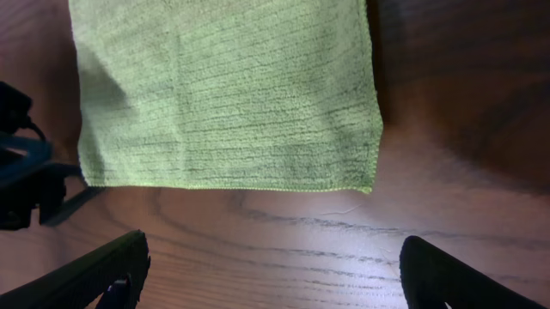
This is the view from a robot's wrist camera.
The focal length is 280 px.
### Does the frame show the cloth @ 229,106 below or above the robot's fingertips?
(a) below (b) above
(b)

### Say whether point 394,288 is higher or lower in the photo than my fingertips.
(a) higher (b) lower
(b)

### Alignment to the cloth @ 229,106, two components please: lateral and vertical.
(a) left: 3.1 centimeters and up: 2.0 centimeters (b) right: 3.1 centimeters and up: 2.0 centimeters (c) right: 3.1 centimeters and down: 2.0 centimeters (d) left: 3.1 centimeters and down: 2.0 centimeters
(a)

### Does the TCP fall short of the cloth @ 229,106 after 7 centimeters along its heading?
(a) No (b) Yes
(b)

